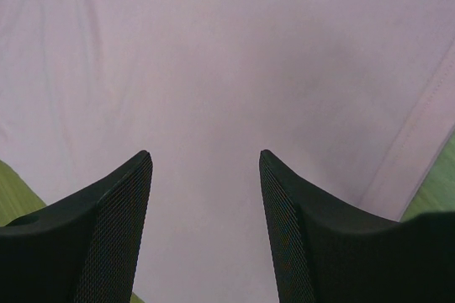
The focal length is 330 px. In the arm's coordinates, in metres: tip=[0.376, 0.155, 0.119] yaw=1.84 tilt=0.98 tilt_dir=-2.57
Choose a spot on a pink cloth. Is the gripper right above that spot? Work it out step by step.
Pink cloth: at (214, 62)
Where the gripper would land: (266, 146)
Gap right in the picture ≈ -0.038 m
Gap up in the picture ≈ 0.064 m
Picture right, in the arm's axes = (cos(yaw), sin(yaw)) = (cos(1.84), sin(1.84)) = (-0.266, 0.964)
Picture up, in the arm's axes = (-sin(yaw), cos(yaw)) = (-0.964, -0.266)
Move = gap right × picture right + gap up × picture up = -0.038 × (-0.266, 0.964) + 0.064 × (-0.964, -0.266) = (-0.052, -0.054) m
Goal = tip + move = (0.376, 0.155) + (-0.052, -0.054) = (0.324, 0.101) m
Length of the move = √((-0.052)² + (-0.054)²) = 0.075 m
Lined up (within 0.02 m)? 0.075 ≥ 0.02, so no
